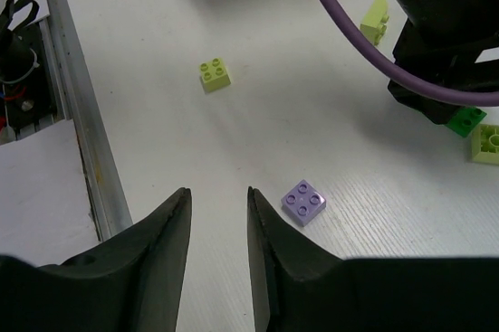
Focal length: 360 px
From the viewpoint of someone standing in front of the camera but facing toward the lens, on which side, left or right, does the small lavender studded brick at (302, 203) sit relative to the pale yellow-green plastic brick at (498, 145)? right
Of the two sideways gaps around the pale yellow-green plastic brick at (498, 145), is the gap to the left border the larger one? yes
